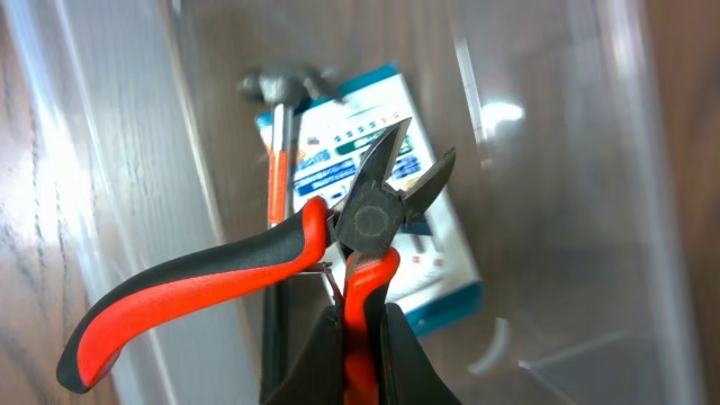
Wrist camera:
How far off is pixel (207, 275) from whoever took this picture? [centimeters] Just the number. 7.9
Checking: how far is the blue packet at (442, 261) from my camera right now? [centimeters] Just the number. 19.6
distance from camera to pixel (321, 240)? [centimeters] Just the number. 8.0
